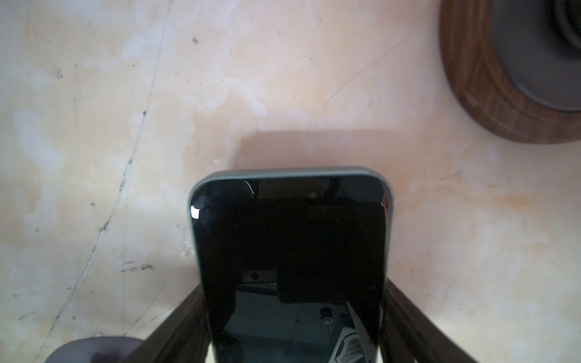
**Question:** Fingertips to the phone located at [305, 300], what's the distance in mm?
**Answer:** roughly 17mm

